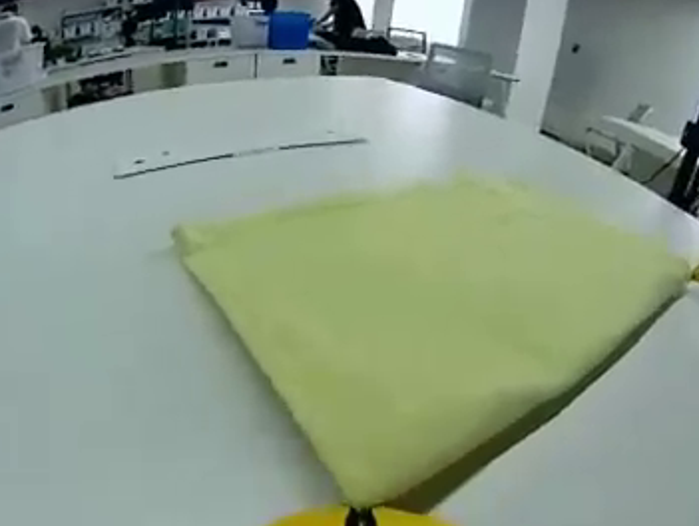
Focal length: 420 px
### Tell me the distance from the viewpoint to the thin pale strip near 239,158.
A) 41.7cm
B) 20.2cm
A

### Answer this for the image: pixel 285,192 closer to the camera than the pale yellow garment near 427,309?
A) Yes
B) No
B

### Is pixel 449,216 nearer the camera than pixel 140,411 is?
A) No
B) Yes
A

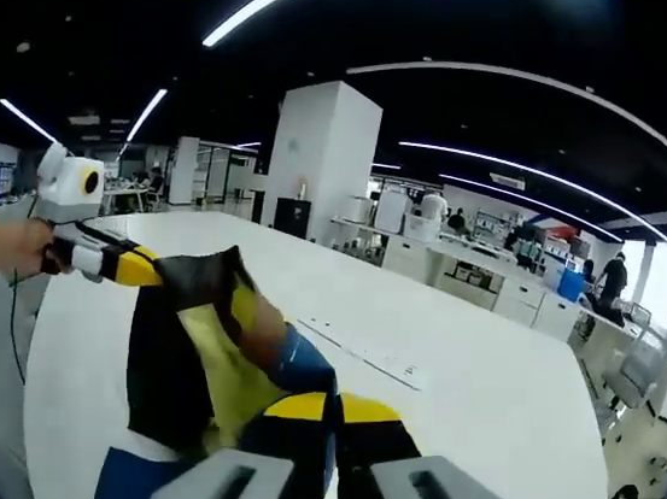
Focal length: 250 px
### Tell me the distance from the viewpoint to the table near 473,409.
A) 31.8cm
B) 17.5cm
C) 9.6cm
D) 5.3cm
A

### Answer this for the image: pixel 481,334 closer to the camera than pixel 171,251?
A) Yes
B) No
A

### Is pixel 156,175 nearer the camera than pixel 405,209 is?
A) Yes
B) No
B

